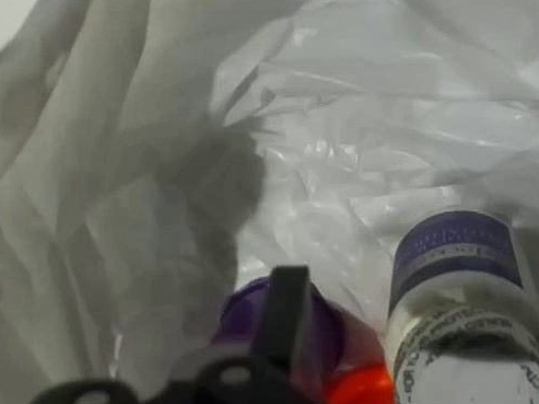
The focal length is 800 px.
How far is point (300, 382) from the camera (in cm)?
13.4
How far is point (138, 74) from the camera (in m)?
0.228
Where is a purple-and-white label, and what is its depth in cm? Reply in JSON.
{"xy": [457, 242], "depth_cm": 24.6}
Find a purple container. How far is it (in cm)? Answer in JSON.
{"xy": [234, 315], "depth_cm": 28.1}
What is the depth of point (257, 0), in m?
0.236
